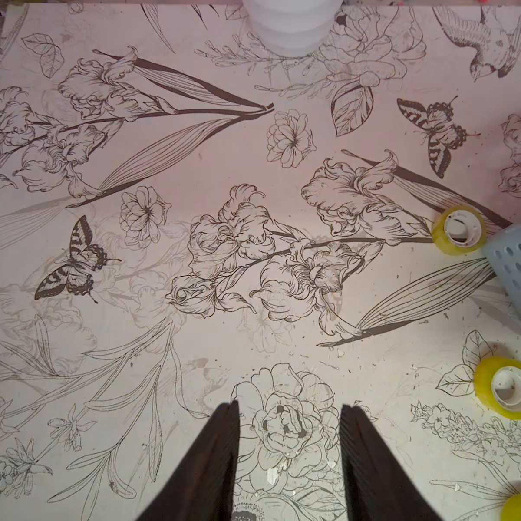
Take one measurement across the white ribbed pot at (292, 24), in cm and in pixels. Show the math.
Actual size ≈ 8.4 cm
Edge pixels: (252, 28), (330, 28)
Size in the image = 330 - 252 = 78 px
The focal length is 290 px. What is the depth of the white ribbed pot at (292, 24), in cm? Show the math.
Distance = focal length · actual size / size in the image = 290 · 8.4 / 78 = 31.2 cm
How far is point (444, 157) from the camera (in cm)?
31.9
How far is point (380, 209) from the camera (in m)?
0.311
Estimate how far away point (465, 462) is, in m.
0.268
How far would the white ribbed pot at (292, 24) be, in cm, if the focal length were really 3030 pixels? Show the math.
Distance = focal length · actual size / size in the image = 3030 · 8.4 / 78 = 326.3 cm
